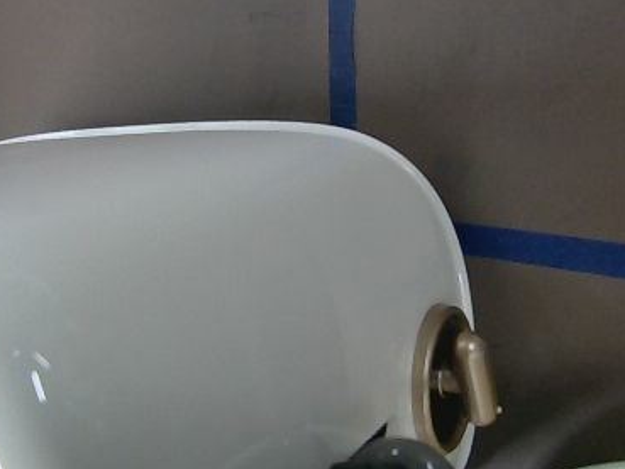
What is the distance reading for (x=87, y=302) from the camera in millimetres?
134

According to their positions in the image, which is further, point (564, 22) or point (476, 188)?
point (476, 188)

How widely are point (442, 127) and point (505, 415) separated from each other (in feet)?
0.305

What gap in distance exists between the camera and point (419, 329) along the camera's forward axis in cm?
20.7

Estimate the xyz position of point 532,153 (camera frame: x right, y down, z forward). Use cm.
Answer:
(6.3, -2.3, 22.5)

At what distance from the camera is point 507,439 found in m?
0.250

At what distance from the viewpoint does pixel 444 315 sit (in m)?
0.210

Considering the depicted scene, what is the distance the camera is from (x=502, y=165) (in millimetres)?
231

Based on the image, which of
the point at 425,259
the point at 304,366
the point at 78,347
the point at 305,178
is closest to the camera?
the point at 78,347

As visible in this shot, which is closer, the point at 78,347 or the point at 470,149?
the point at 78,347

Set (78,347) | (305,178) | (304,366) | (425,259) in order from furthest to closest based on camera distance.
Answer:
(425,259)
(305,178)
(304,366)
(78,347)

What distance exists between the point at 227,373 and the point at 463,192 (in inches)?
4.57

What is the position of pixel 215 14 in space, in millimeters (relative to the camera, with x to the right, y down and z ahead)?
(-34, -78, 278)

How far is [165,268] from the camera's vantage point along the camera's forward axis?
0.148 m

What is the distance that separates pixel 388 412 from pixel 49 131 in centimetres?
22.1

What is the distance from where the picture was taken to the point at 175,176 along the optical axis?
0.560 ft

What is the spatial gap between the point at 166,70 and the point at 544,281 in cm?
16.0

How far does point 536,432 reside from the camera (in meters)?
0.244

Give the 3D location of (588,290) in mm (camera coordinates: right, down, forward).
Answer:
(79, 16, 224)

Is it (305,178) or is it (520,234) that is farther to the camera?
(520,234)

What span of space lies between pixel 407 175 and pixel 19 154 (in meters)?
0.106

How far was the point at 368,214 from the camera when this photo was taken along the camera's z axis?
20.4 cm

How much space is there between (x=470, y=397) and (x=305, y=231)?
6.6 centimetres
